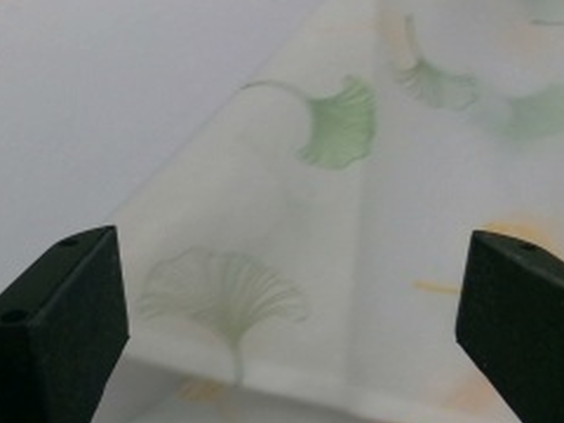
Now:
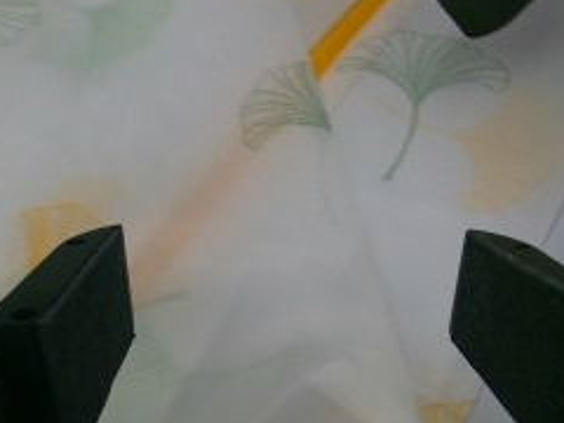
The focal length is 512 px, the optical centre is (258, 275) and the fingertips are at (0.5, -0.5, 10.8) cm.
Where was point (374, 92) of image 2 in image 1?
out of view
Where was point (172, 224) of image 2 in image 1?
out of view
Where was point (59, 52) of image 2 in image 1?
[492, 123]
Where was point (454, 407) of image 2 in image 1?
out of view
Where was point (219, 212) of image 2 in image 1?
out of view
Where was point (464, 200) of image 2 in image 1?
out of view
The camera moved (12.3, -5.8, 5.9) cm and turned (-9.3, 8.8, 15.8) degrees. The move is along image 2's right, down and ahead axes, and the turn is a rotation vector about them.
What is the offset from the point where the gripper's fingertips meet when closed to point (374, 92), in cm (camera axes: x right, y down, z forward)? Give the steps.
In image 1: out of view, so can't triangulate
Depth ≈ 18.0 cm
Right of the camera = (x − centre x) × depth / focal length = (374 − 258) × 18.0 / 512 = 4.1 cm
Down from the camera = (y − centre y) × depth / focal length = (92 − 275) × 18.0 / 512 = -6.4 cm
From the fingertips = (right, down, depth) − fingertips = (4.1, -6.4, 18.0) − (0.5, -0.5, 10.8) = (3.6, -5.9, 7.2) cm
Between the fingers? no
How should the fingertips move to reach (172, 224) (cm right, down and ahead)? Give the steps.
In image 1: out of view, so can't triangulate
Depth ≈ 15.8 cm
Right of the camera = (x − centre x) × depth / focal length = (172 − 258) × 15.8 / 512 = -2.7 cm
Down from the camera = (y − centre y) × depth / focal length = (224 − 275) × 15.8 / 512 = -1.6 cm
From the fingertips = (right, down, depth) − fingertips = (-2.7, -1.6, 15.8) − (0.5, -0.5, 10.8) = (-3.2, -1.1, 5.0) cm
Between the fingers? no
